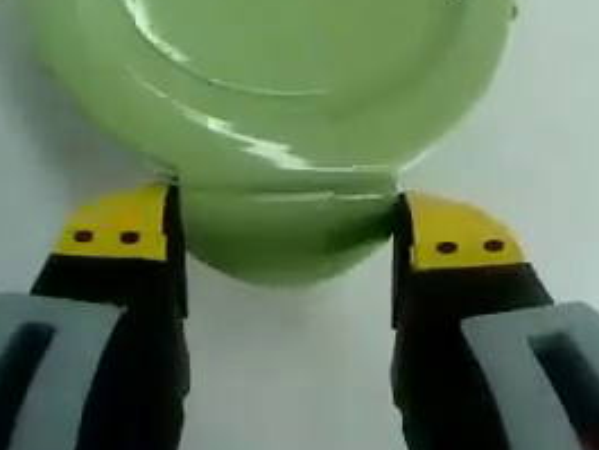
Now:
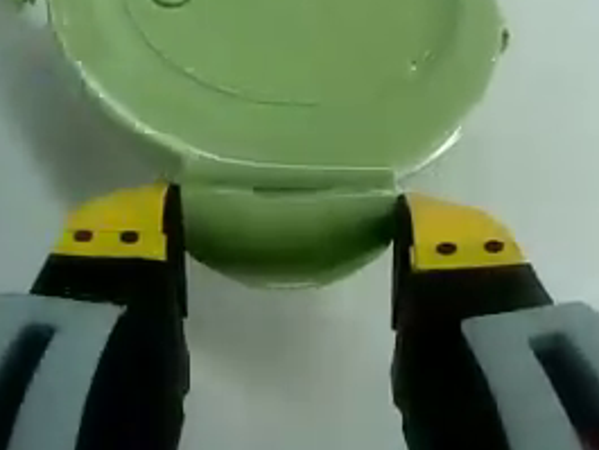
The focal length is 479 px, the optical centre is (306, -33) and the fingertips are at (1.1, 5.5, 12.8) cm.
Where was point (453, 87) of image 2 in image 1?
[454, 81]
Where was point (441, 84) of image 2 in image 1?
[442, 78]
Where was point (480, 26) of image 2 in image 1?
[489, 14]
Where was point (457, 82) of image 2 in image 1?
[460, 76]
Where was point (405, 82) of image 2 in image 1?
[402, 75]
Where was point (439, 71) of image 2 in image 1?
[440, 63]
